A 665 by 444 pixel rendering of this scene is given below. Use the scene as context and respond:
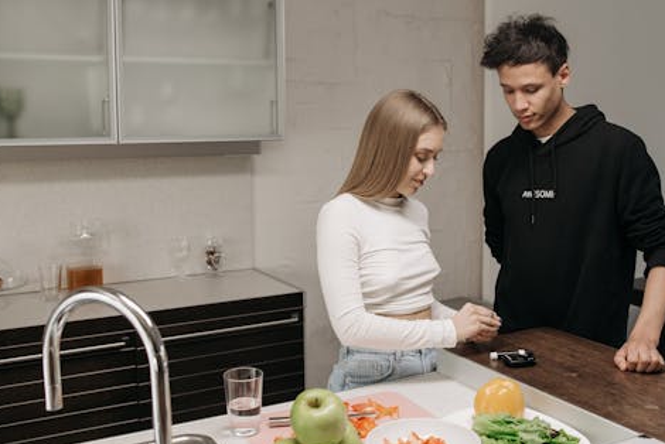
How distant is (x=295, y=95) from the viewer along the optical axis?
11.5 feet

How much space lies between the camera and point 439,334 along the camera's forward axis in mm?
1801

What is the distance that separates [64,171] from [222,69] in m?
0.74

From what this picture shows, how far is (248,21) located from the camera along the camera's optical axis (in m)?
3.06

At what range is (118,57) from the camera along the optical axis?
2.80 m

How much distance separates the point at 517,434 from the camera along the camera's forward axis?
1414 millimetres

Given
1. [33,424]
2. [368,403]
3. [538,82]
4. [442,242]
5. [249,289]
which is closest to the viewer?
[368,403]

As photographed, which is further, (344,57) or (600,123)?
(344,57)

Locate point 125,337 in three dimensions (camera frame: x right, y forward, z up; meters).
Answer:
(-0.71, 2.72, -0.40)

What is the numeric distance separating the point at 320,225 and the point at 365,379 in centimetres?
40

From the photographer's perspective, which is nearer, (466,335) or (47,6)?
(466,335)

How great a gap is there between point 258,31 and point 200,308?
1.12m

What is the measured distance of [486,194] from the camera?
2.51 m

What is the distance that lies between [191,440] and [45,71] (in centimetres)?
174

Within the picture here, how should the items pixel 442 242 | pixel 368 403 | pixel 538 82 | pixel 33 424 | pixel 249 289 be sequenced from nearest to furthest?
pixel 368 403 → pixel 538 82 → pixel 33 424 → pixel 249 289 → pixel 442 242

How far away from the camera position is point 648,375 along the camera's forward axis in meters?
1.74

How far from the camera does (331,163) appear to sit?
3.62 meters

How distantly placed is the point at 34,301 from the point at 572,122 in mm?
2005

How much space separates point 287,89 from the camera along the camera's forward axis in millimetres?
3481

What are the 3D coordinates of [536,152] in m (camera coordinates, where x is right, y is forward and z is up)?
(0.62, 2.32, 0.21)

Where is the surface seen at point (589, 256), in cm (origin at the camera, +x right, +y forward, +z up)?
(74, 220, -10)

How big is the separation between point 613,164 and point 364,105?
1662mm

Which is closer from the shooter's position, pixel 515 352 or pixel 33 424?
pixel 515 352
